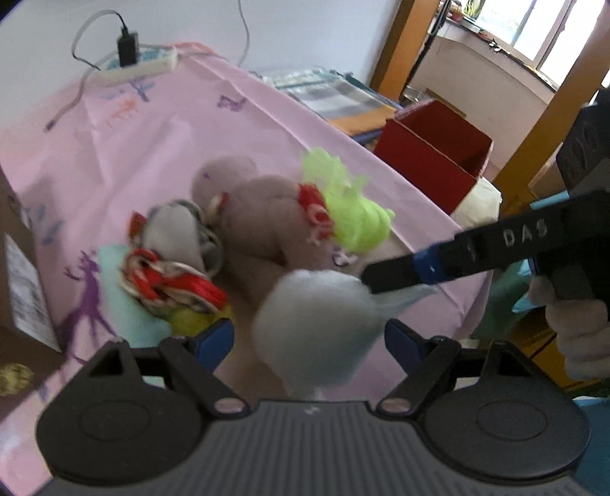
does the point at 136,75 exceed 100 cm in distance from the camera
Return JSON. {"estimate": false}
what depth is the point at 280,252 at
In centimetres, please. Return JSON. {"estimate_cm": 21.7}
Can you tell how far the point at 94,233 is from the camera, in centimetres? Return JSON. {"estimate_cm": 22.1}
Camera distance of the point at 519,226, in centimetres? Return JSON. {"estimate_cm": 9.3}
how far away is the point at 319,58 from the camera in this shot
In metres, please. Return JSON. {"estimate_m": 0.893}
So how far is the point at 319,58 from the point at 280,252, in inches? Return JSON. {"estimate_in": 39.5}
